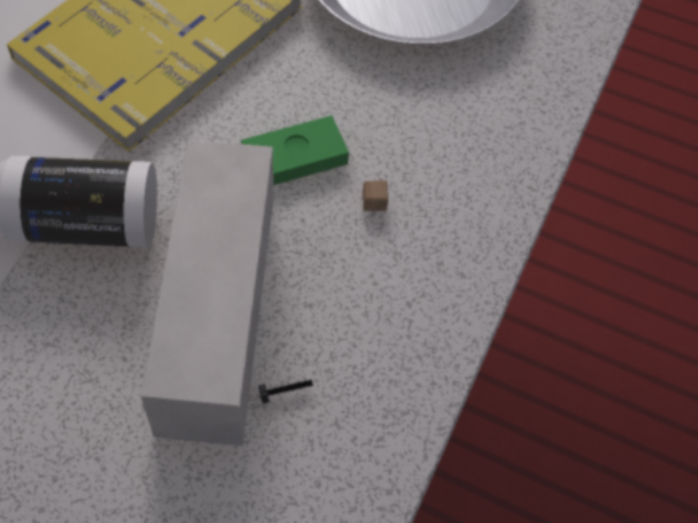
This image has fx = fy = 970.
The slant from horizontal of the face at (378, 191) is 1 degree.
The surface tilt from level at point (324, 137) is 0 degrees.
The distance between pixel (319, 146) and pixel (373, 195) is 66 mm.
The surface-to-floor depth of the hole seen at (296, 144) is 3 mm.
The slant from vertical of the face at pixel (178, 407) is 1 degree.
